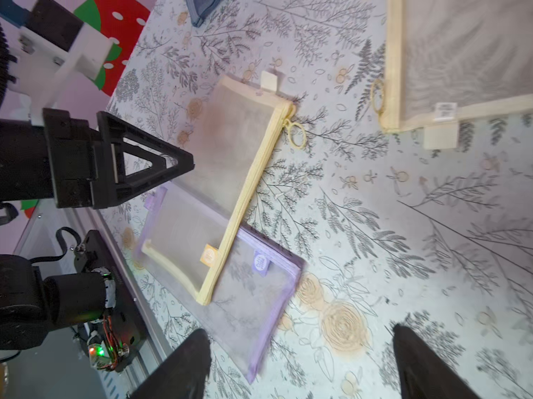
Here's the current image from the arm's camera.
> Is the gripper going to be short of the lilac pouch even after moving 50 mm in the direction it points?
yes
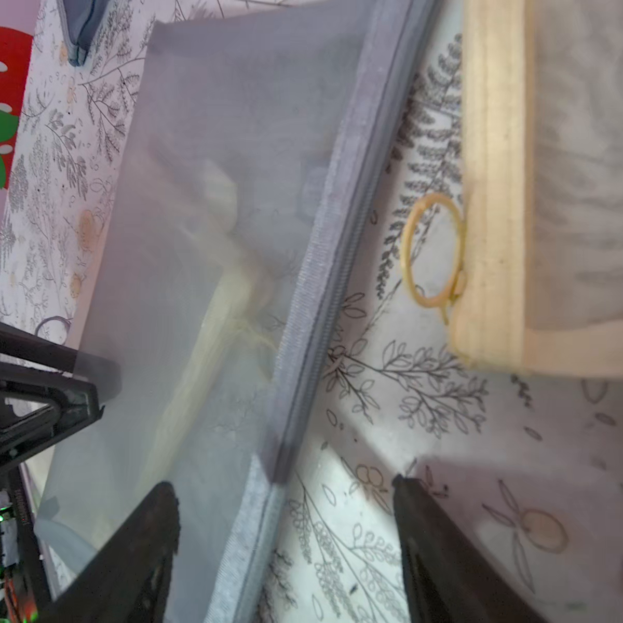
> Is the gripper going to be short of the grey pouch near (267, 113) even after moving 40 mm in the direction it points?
yes
